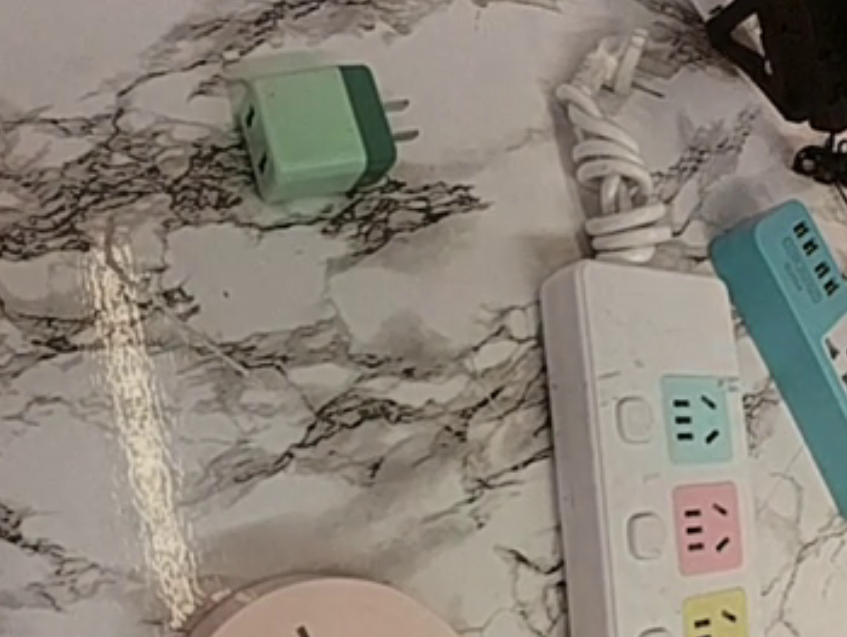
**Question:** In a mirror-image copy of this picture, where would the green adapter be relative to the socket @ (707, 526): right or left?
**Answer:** right

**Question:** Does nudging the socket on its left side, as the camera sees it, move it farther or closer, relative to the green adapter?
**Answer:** farther

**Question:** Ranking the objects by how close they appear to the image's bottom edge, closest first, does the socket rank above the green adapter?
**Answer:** yes

